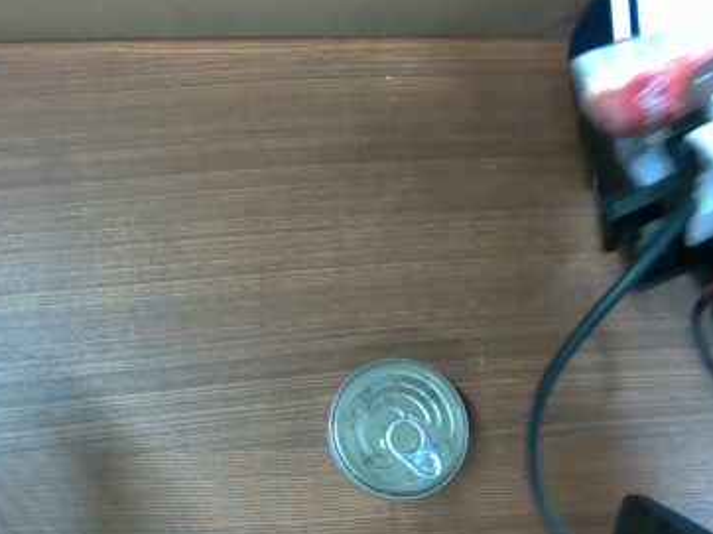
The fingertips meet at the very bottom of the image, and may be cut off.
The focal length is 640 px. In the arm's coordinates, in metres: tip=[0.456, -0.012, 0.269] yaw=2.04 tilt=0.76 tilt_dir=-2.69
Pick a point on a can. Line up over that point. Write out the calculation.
Can: at (398, 410)
Spot straight below the gripper: (280, 514)
Error right in the picture ≈ 0.064 m
Error up in the picture ≈ 0.054 m
Picture right, in the arm's axes = (cos(yaw), sin(yaw)) = (cos(2.04), sin(2.04)) = (-0.452, 0.892)
Picture up, in the arm's axes = (-sin(yaw), cos(yaw)) = (-0.892, -0.452)
Move = error right × picture right + error up × picture up = 0.064 × (-0.452, 0.892) + 0.054 × (-0.892, -0.452) = (-0.077, 0.033) m
Target = tip + move = (0.456, -0.012) + (-0.077, 0.033) = (0.379, 0.021) m
Length of the move = √((-0.077)² + 0.033²) = 0.084 m
Lined up already (within 0.02 m)? 0.084 ≥ 0.02, so no
